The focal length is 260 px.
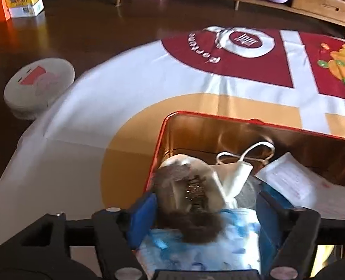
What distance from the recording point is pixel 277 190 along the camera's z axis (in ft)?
0.65

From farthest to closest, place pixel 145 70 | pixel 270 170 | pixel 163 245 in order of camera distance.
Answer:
pixel 145 70 → pixel 270 170 → pixel 163 245

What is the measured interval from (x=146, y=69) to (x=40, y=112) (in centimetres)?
56.8

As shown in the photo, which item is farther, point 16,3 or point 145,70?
point 16,3

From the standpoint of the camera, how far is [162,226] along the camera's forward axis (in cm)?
16.1

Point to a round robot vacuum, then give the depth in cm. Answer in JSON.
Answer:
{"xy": [39, 82], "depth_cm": 82.1}

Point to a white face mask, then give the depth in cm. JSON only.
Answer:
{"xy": [237, 172], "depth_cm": 20.0}

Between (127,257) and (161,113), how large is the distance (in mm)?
247

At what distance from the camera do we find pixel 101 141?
28.1 cm

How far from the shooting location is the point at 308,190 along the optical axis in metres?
0.20

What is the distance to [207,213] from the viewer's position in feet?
0.55

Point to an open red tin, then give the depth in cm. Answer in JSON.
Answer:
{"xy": [245, 124], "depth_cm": 22.4}

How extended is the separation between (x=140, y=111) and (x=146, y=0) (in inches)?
64.88

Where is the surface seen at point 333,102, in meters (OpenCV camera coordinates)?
(0.232, -0.054, 0.331)

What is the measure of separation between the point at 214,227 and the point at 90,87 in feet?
0.84

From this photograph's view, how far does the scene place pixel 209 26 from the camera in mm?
1446

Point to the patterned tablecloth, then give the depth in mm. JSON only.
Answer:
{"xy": [245, 75], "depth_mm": 361}

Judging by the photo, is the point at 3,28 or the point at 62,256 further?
the point at 3,28

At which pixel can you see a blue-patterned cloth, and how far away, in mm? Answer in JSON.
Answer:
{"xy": [209, 251], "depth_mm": 149}

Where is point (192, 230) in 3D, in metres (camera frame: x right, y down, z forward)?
(0.011, 0.057, 0.158)

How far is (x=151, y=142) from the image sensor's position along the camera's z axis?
28.2cm

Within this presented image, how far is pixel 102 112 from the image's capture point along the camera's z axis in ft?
1.01
